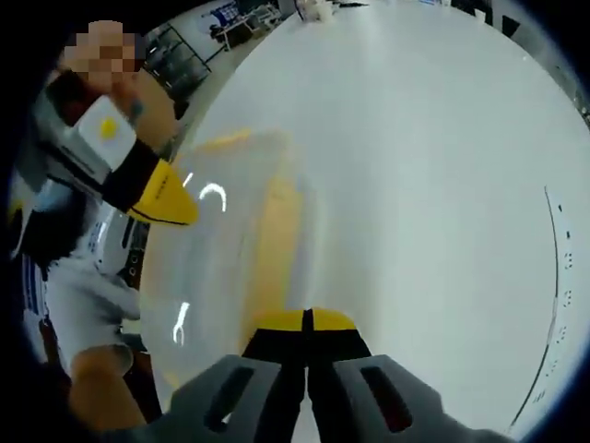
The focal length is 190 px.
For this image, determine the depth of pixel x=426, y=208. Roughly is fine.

Maybe 6 in.

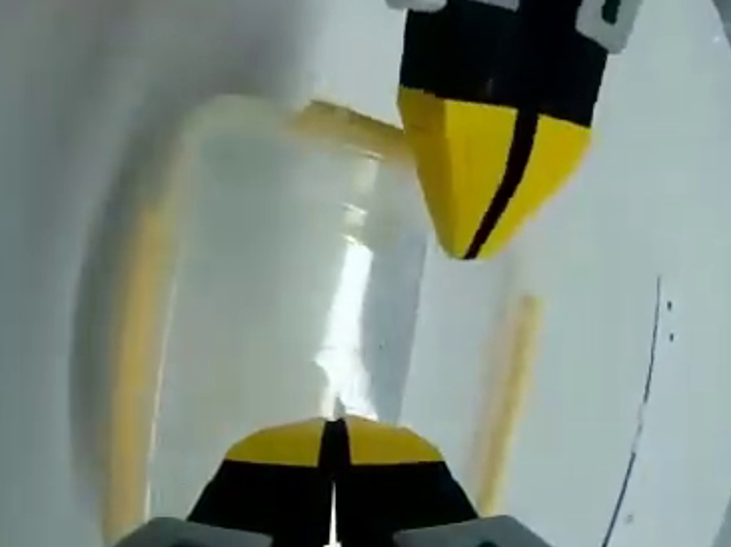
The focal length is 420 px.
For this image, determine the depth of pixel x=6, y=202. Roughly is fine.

Maybe 6 in.

